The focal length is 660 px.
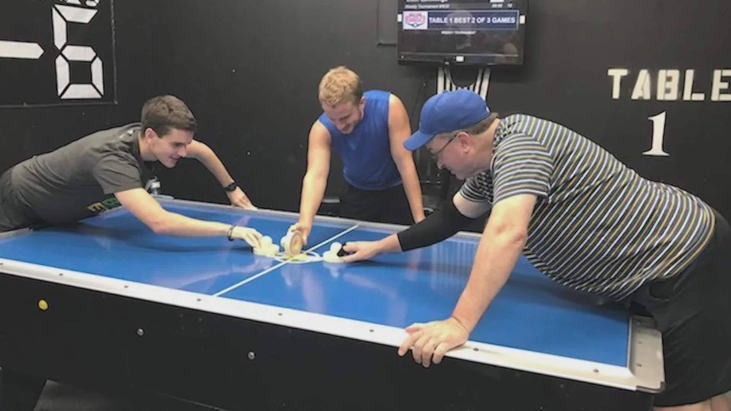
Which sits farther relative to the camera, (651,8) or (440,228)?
(651,8)

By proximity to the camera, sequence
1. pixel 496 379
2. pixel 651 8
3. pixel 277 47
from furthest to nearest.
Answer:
pixel 277 47 → pixel 651 8 → pixel 496 379

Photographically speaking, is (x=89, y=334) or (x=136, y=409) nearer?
(x=89, y=334)

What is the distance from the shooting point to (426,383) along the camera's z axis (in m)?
1.60

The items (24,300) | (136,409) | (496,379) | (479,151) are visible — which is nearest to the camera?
(496,379)

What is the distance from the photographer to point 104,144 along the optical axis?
2.61 meters

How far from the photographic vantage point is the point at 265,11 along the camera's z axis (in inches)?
175

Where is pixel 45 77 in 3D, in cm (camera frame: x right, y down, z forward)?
(-182, -73, 378)

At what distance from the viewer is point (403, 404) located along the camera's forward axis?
64.7 inches

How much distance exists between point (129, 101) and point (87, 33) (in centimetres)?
56

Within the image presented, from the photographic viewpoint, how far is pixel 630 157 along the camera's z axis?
149 inches

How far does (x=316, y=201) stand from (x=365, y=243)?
0.55 m

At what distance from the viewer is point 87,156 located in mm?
2598

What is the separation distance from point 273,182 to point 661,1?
2.64 m

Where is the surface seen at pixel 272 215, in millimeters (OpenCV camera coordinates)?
(-432, 49, 3082)

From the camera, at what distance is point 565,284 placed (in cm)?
192

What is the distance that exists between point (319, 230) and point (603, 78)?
1.97 m

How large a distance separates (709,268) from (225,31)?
12.0 feet

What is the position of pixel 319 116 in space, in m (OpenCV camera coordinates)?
(-0.30, -0.58, 4.34)

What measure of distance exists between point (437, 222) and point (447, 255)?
0.66ft

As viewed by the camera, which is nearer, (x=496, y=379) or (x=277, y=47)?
(x=496, y=379)

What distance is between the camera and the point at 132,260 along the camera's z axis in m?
2.35

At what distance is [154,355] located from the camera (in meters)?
1.99
